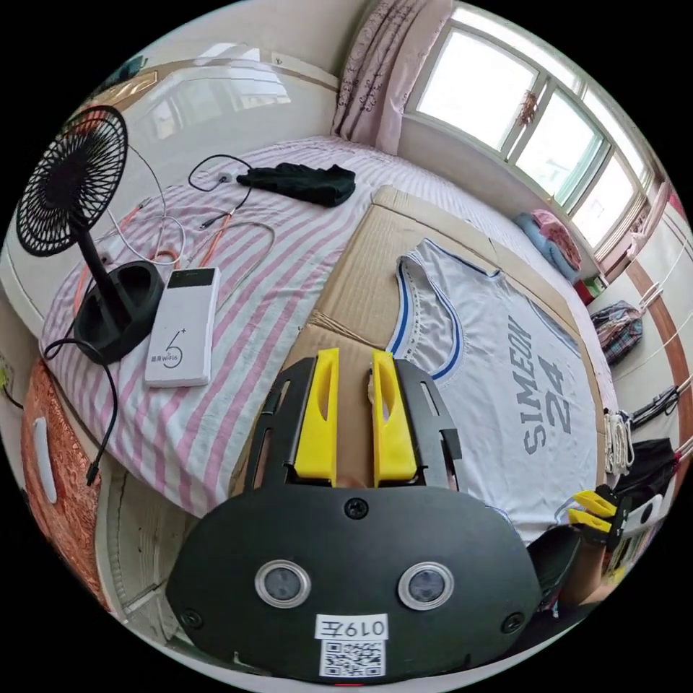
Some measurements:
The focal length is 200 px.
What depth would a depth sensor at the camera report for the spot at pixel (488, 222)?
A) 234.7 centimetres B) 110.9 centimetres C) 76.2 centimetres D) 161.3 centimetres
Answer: B)
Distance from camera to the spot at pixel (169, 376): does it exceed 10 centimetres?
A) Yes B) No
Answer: A)
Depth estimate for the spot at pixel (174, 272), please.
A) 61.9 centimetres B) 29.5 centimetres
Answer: B)
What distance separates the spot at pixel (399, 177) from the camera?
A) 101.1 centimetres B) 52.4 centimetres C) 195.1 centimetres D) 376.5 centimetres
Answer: A)
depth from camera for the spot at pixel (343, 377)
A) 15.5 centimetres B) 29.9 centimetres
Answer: B)
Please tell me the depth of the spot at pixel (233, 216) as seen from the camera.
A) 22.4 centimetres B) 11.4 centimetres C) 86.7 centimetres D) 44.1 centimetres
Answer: D)
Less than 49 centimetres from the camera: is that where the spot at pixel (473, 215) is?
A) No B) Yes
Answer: A)
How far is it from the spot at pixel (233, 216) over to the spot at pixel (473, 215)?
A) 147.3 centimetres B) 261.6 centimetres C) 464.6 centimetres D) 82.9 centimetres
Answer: A)
